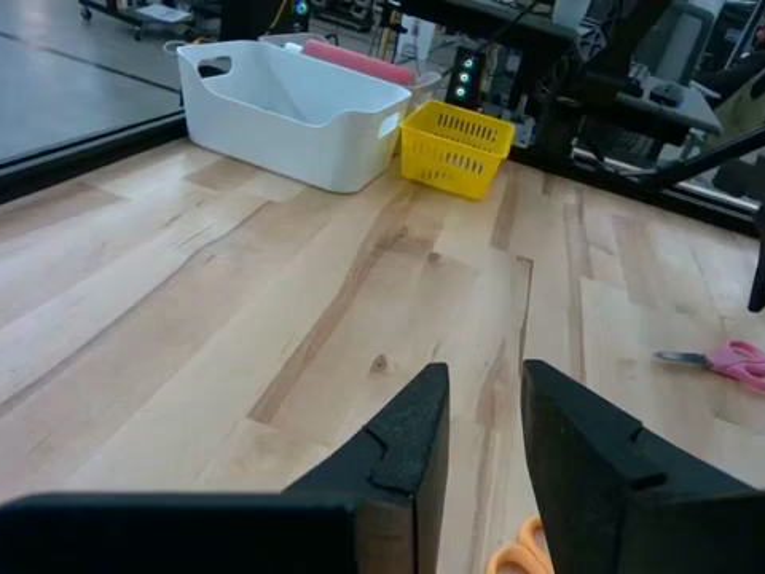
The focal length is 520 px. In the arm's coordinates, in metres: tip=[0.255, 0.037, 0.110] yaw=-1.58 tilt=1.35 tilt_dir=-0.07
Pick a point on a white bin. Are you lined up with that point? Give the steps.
White bin: at (268, 114)
Going straight down, the gripper lands: below the picture
Error right in the picture ≈ -0.148 m
Error up in the picture ≈ 0.385 m
Picture right, in the arm's axes = (cos(yaw), sin(yaw)) = (cos(-1.58), sin(-1.58)) = (-0.009, -1.000)
Picture up, in the arm's axes = (-sin(yaw), cos(yaw)) = (1.000, -0.009)
Move = error right · picture right + error up · picture up = -0.148 · (-0.009, -1.000) + 0.385 · (1.000, -0.009) = (0.386, 0.145) m
New position = tip + move = (0.255, 0.037) + (0.386, 0.145) = (0.641, 0.182) m
Length of the move = √(0.386² + 0.145²) = 0.412 m
Lined up (within 0.02 m)? 0.412 ≥ 0.02, so no
